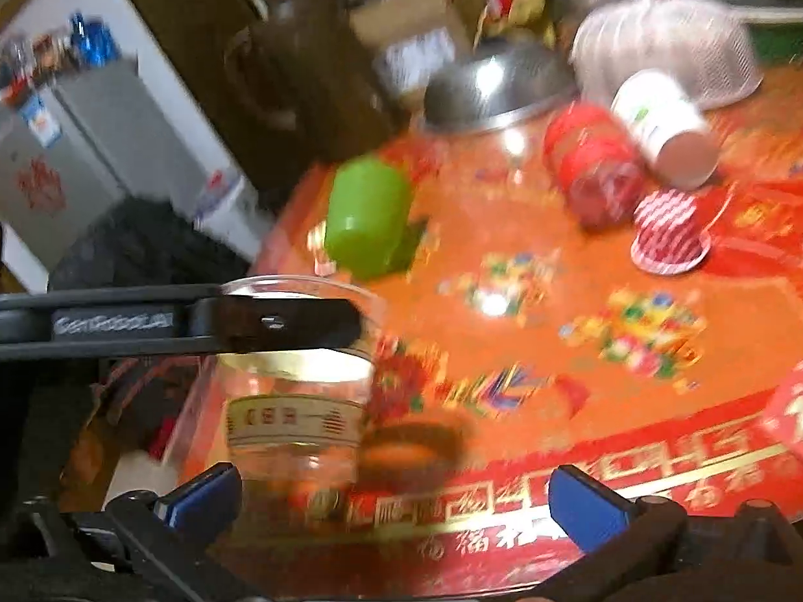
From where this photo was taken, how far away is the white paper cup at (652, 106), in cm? The white paper cup at (652, 106) sits about 27.5cm away.
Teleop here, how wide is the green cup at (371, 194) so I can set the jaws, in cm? roughly 6.4cm
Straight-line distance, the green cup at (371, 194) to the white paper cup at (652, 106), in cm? 22.7cm
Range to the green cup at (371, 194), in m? 0.365m from the camera.
